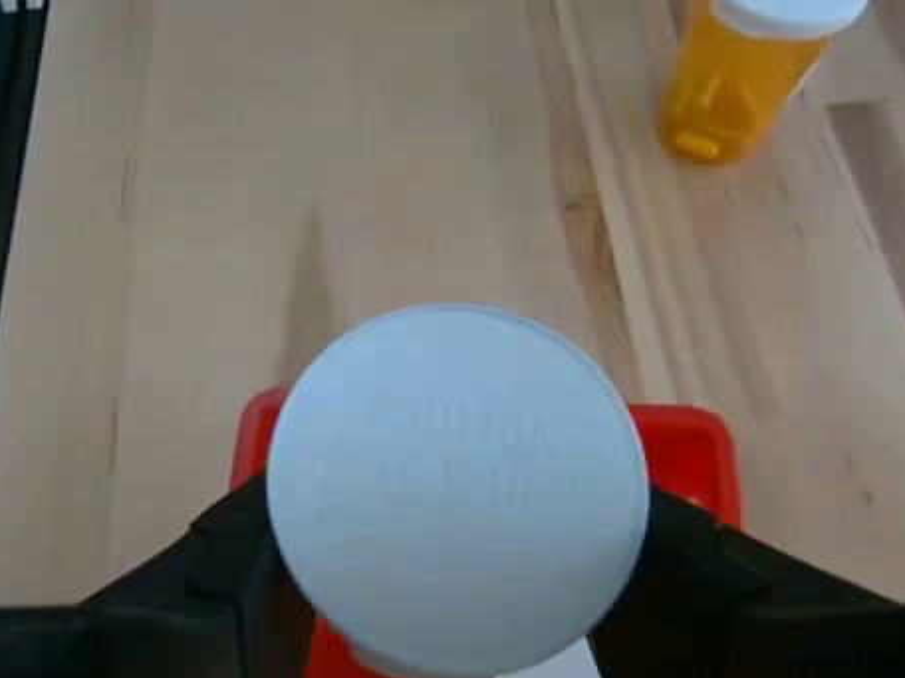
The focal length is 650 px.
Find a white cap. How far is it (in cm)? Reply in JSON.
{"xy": [461, 482], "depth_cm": 7.5}
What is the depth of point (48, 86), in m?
0.279
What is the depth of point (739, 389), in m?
0.203
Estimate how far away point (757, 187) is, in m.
0.227
